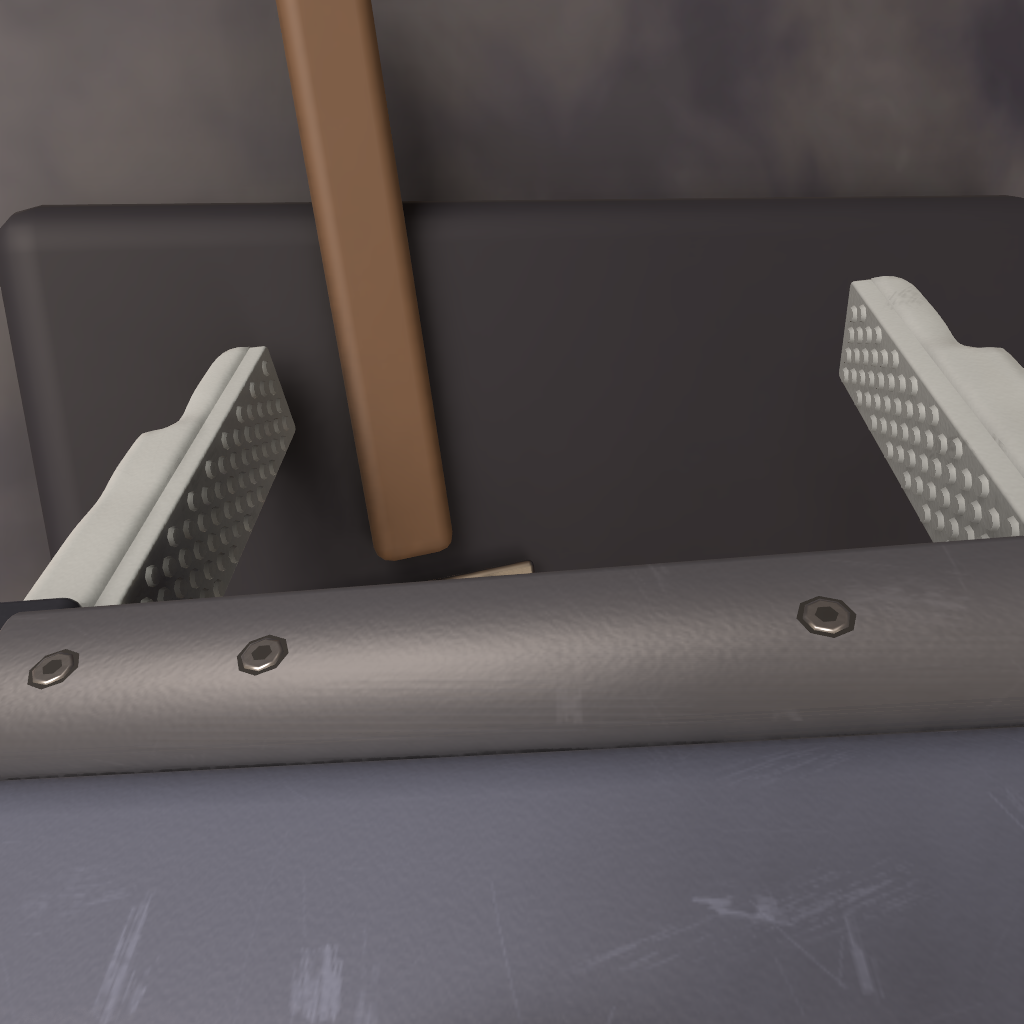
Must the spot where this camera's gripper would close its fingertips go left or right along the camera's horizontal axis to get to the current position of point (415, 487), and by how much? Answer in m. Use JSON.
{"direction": "left", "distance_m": 0.029}

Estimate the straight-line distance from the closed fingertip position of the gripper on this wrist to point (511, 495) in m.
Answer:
0.042

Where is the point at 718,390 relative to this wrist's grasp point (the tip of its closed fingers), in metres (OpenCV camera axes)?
(0.043, 0.000, 0.042)

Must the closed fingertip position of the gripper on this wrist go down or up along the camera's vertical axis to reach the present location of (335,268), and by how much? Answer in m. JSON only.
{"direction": "up", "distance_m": 0.019}

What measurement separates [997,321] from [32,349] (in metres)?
0.235

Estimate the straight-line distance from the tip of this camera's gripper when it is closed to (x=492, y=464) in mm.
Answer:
37

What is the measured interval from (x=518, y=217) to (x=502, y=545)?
0.244 feet

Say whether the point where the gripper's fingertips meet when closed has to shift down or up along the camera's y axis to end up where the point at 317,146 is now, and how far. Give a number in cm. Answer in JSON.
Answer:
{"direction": "up", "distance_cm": 4.1}

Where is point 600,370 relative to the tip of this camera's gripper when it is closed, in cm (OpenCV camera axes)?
(1.3, -0.3, 3.2)

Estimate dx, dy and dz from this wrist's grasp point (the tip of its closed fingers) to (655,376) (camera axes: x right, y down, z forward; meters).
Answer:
(0.026, -0.003, 0.036)

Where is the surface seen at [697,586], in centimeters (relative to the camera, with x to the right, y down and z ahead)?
(1.7, 0.7, 7.5)

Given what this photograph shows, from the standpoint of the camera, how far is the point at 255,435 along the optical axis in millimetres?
151

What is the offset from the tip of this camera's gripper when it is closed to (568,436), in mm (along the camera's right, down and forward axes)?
(5, 12, 33)

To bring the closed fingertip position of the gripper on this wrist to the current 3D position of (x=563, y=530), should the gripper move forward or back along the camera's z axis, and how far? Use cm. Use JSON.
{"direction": "forward", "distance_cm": 3.7}

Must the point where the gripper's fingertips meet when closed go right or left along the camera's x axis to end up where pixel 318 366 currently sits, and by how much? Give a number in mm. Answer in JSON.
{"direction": "left", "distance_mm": 49}

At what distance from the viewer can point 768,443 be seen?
21.0cm

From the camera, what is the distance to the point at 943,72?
0.226 meters

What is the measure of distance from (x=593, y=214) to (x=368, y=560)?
0.094m

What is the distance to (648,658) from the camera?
0.069 metres

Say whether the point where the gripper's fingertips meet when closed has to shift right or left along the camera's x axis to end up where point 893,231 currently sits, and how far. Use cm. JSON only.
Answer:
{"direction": "right", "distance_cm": 8.9}
